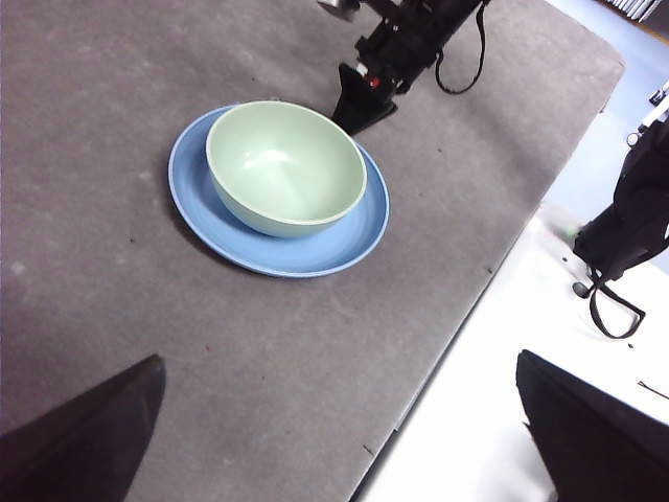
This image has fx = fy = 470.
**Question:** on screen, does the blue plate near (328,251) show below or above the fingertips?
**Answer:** Above

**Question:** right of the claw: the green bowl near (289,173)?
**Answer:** No

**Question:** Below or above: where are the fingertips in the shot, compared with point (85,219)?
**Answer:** Below

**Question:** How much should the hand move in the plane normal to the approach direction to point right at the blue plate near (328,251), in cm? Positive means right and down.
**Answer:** -1.3, 7.8

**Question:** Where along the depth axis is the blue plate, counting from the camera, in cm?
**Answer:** 42.6

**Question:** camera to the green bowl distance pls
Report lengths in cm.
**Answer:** 46.3

